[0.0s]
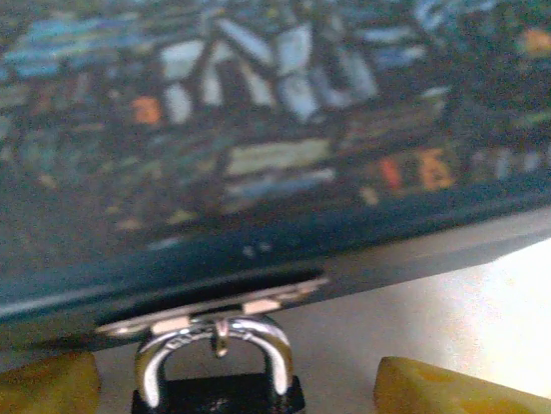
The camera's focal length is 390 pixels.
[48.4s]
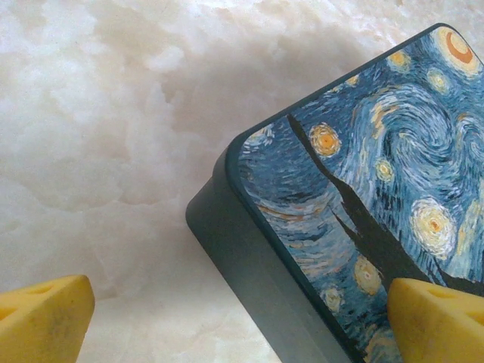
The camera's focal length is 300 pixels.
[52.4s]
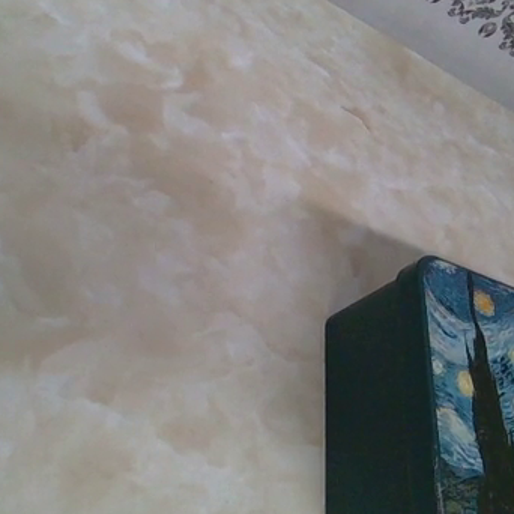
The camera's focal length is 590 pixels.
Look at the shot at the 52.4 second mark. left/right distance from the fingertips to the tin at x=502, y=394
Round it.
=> Maybe 12 centimetres right.
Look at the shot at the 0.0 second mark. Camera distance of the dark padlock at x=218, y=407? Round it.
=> 7 centimetres.
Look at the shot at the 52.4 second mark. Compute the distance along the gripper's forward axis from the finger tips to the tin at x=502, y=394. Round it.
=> About 14 centimetres along the axis.
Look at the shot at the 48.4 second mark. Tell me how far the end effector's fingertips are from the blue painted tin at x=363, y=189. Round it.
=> About 6 centimetres from the blue painted tin at x=363, y=189.
